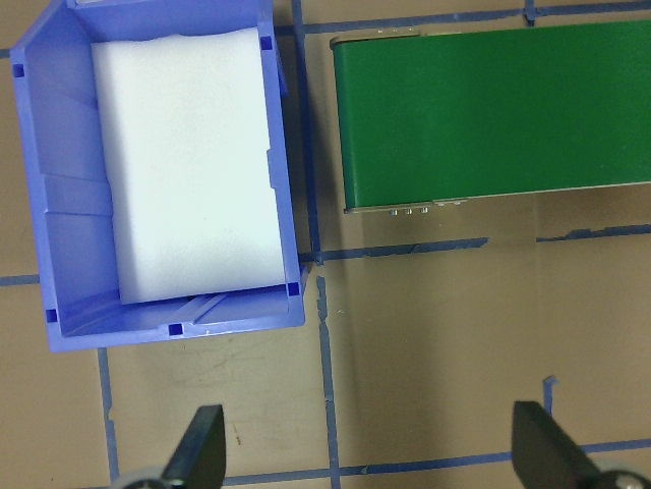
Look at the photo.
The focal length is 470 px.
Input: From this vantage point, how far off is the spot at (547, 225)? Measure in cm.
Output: roughly 50.2 cm
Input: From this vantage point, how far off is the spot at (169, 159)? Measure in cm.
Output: roughly 46.1 cm
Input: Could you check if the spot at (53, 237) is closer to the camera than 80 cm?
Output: yes
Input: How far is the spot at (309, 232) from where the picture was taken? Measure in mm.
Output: roughly 502 mm
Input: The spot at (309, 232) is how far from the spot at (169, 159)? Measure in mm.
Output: roughly 158 mm
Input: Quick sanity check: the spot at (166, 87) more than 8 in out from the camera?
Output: yes
